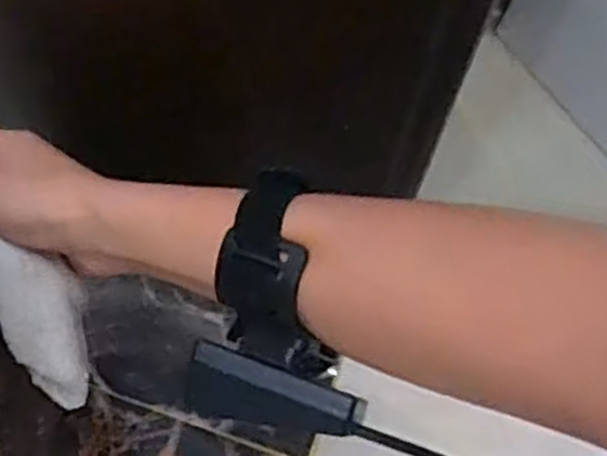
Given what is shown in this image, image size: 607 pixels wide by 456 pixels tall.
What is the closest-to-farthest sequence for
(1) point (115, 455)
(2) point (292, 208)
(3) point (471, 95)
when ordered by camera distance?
(2) point (292, 208), (1) point (115, 455), (3) point (471, 95)

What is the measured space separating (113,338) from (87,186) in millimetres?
268

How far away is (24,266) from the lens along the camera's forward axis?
37.4 cm

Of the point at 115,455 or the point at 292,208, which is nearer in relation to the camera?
the point at 292,208

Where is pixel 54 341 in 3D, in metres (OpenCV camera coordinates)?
(-0.116, 0.053, 0.373)

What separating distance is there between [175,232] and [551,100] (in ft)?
1.466

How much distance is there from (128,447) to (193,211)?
277 millimetres

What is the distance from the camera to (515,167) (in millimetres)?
709

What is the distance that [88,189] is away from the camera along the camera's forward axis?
0.353m

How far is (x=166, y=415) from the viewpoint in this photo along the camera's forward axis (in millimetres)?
573

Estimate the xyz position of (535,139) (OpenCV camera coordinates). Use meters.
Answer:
(0.182, -0.071, 0.701)

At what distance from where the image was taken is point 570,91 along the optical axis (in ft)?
2.283

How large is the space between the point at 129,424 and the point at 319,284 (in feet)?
1.029

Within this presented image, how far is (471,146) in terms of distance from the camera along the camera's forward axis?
72.5 centimetres

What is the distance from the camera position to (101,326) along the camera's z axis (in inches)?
23.54

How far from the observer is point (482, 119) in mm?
717

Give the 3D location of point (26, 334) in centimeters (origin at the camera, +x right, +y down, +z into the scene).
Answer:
(-12.9, 5.0, 37.1)

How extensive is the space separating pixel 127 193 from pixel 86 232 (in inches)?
1.10

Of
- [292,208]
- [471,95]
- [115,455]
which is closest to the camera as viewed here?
[292,208]

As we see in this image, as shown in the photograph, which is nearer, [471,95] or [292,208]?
[292,208]

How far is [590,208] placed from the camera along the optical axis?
2.249ft

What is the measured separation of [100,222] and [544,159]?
0.446m
